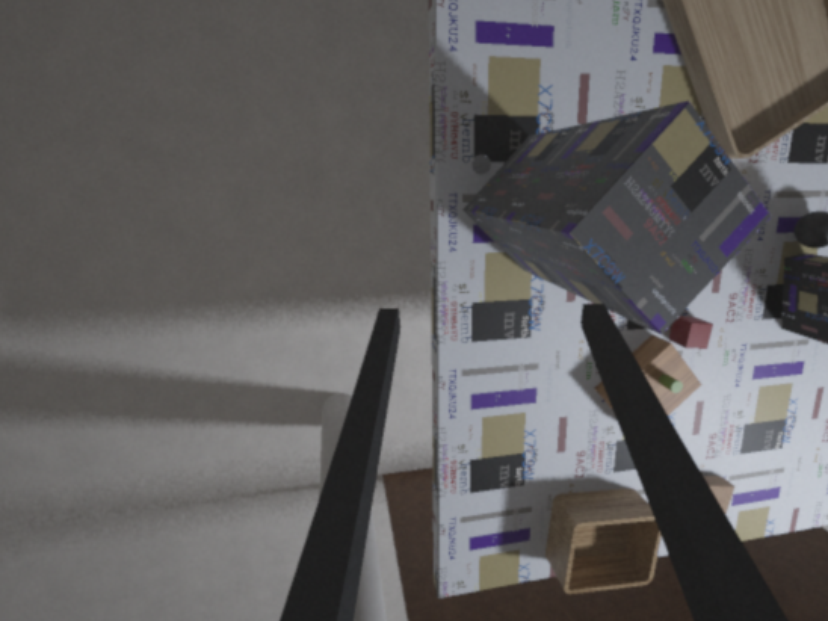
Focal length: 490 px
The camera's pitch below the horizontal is 72 degrees.
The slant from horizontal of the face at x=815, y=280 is 90 degrees.
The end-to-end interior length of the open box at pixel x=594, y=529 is 10.7 cm.
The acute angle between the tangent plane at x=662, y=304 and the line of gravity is 90 degrees.
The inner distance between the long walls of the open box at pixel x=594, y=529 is 8.5 cm.
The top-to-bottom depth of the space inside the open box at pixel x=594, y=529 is 4.9 cm.
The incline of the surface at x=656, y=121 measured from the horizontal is 90 degrees.
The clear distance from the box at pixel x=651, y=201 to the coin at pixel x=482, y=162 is 0.7 cm.
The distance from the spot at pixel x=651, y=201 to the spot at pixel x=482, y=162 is 22.8 cm.
